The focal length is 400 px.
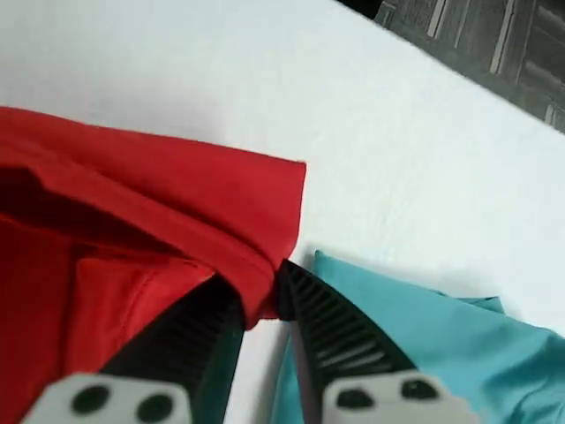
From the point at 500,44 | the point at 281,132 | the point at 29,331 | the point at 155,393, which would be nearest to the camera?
the point at 155,393

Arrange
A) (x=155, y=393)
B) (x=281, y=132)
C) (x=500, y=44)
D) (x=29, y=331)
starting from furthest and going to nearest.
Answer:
1. (x=500, y=44)
2. (x=281, y=132)
3. (x=29, y=331)
4. (x=155, y=393)

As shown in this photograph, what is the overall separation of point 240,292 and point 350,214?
0.454 feet

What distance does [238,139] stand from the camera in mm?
236

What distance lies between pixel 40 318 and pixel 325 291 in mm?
152

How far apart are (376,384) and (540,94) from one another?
1.450 metres

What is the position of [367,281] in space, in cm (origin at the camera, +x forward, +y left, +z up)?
(22.9, -4.4, -4.0)

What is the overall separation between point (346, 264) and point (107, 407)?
172 mm

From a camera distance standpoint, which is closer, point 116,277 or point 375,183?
point 116,277

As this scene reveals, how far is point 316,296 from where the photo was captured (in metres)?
0.113

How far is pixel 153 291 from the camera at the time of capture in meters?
0.200

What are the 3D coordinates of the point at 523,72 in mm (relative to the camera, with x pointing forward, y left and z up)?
(1242, -723, 434)

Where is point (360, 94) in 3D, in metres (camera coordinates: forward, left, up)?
(0.262, -0.045, 0.078)

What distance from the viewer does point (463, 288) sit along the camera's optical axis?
0.258m

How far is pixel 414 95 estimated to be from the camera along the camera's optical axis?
27.2 cm

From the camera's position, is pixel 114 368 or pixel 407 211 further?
pixel 407 211

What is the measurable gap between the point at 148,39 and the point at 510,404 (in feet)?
0.964

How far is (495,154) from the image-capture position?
0.281 m

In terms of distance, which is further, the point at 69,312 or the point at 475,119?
the point at 475,119

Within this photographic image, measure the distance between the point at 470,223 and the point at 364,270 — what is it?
0.296 ft

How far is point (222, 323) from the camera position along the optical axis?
101 mm

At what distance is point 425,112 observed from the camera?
27.2 cm

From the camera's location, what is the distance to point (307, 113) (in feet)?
0.820
